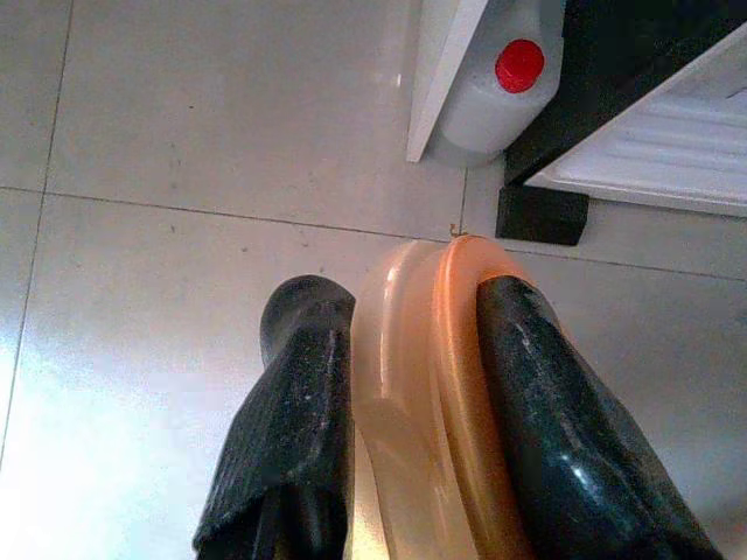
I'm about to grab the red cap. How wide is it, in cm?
The span of the red cap from edge to edge is 4.3 cm.
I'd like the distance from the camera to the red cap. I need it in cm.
From the viewpoint of this photo, the red cap is 45.6 cm away.
